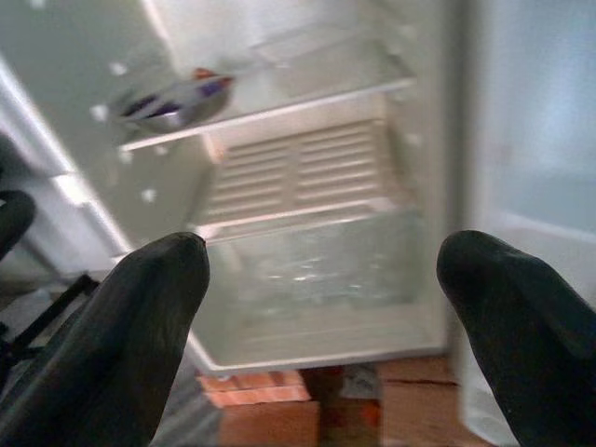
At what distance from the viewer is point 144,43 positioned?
22.43 inches

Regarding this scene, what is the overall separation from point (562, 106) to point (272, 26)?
0.48 metres

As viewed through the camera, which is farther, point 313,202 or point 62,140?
point 313,202

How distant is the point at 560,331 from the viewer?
6.1 cm

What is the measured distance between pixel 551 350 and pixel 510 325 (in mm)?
10

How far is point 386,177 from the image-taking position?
544 mm

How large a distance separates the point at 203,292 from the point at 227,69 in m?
0.62

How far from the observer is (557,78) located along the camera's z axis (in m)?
0.24

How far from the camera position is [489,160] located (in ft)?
0.76

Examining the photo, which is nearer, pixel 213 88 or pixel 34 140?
pixel 34 140

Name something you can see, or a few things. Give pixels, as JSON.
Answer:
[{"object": "clear drawer", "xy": [316, 266]}]

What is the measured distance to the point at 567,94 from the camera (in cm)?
24.4

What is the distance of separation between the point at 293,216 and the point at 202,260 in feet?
1.46

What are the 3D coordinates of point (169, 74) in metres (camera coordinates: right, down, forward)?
(-0.219, -0.249, 0.631)

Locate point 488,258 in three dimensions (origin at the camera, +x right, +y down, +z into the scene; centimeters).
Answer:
(3.9, 0.7, 7.9)

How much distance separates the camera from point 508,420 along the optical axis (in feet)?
0.25

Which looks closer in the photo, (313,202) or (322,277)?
(313,202)

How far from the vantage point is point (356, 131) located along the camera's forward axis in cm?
67.0
